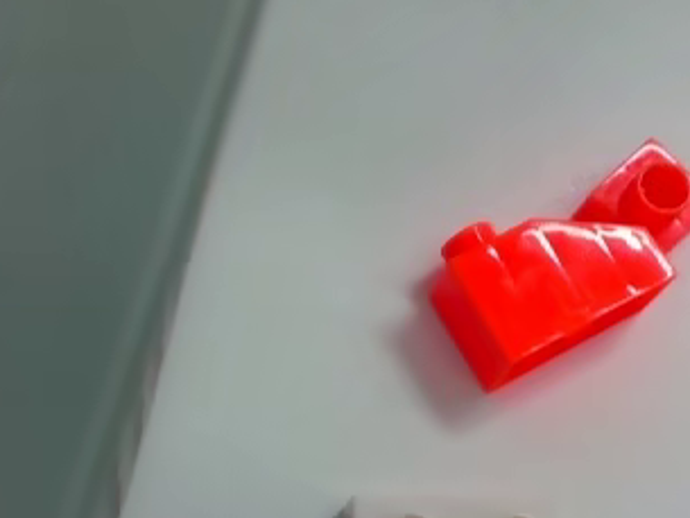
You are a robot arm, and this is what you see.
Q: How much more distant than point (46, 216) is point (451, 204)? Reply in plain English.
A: Approximately 18.0 centimetres.
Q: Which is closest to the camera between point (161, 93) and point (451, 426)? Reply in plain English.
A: Point (161, 93), by the look of it.
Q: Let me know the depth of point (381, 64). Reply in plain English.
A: Depth: 24.0 centimetres.
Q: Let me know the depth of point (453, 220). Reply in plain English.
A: I'd say 23.1 centimetres.
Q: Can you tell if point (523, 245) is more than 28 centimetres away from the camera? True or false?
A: False
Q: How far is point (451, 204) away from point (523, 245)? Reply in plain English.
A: Best guess: 2.0 centimetres.
